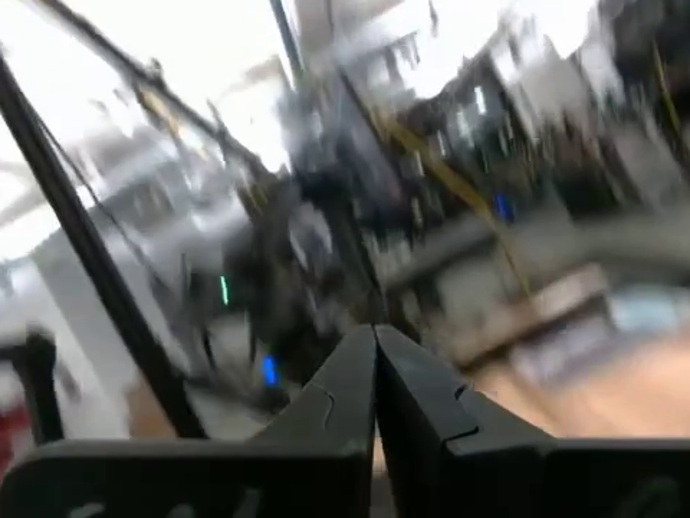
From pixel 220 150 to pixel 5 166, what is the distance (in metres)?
1.621

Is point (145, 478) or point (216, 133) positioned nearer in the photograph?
point (145, 478)

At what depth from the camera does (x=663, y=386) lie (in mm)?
485

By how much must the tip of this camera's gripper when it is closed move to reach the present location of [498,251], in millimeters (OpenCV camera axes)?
(373, -39, 1059)

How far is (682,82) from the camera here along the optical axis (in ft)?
12.412

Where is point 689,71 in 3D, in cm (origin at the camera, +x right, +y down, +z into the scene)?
(274.6, -149.7, 375.4)

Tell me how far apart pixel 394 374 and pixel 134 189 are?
4282 millimetres

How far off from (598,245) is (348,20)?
283.1cm

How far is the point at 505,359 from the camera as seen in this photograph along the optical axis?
72.5cm

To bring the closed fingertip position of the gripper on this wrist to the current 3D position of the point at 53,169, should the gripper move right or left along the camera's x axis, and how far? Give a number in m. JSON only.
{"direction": "left", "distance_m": 0.468}

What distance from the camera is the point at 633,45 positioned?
12.893 ft

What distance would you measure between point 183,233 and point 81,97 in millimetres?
1283

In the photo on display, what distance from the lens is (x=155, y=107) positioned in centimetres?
376.4

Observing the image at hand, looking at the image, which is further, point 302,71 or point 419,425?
point 302,71

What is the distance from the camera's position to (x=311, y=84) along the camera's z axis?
154.86 inches

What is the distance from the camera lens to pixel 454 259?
115.6 cm

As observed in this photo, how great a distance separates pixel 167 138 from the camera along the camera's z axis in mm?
3904

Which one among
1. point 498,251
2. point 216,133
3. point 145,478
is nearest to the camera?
point 145,478

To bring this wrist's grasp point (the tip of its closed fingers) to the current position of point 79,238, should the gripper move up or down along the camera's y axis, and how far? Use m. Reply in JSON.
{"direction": "up", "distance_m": 0.052}

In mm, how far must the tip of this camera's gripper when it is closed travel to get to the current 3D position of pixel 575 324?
702

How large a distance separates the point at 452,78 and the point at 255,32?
5.955ft

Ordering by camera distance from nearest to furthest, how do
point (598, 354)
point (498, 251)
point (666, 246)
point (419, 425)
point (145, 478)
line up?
point (145, 478), point (419, 425), point (598, 354), point (498, 251), point (666, 246)

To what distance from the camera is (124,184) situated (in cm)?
389.4

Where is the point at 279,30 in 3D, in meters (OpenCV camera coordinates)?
(-0.535, -1.859, 3.778)

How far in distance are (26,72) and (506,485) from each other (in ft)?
13.271

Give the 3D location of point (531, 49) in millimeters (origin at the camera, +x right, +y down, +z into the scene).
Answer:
(1677, -1886, 4222)

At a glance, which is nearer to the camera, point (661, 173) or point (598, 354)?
point (598, 354)
